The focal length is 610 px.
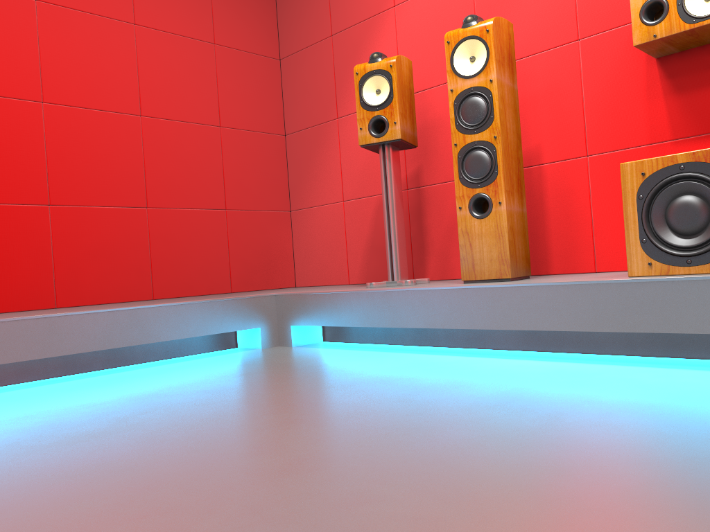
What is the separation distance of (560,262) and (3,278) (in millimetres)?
2524

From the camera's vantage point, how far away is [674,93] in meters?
2.37

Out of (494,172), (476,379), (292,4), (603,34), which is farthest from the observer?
(292,4)

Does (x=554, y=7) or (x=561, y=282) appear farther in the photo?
(x=554, y=7)

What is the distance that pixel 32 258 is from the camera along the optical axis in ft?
9.52

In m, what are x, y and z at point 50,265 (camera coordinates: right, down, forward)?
(-1.47, 0.00, 2.96)

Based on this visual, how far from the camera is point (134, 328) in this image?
241cm

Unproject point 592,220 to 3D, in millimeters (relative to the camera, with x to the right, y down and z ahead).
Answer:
(1014, -194, 2626)

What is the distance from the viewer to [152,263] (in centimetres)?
333

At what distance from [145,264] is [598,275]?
227cm

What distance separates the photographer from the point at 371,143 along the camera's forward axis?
2742mm

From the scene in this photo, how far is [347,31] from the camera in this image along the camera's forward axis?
3600mm

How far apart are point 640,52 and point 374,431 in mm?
2017

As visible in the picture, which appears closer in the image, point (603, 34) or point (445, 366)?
point (445, 366)

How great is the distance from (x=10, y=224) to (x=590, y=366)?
8.39ft

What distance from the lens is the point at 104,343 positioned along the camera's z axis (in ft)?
7.61

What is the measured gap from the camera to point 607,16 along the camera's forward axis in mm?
2542

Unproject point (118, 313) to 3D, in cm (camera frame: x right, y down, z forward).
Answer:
(-91, 18, 237)

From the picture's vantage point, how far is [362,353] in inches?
96.5

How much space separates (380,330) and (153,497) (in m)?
1.81

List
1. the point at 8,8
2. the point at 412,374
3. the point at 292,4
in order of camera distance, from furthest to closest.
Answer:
the point at 292,4 → the point at 8,8 → the point at 412,374

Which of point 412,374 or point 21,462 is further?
point 412,374

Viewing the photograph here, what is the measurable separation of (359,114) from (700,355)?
5.48ft
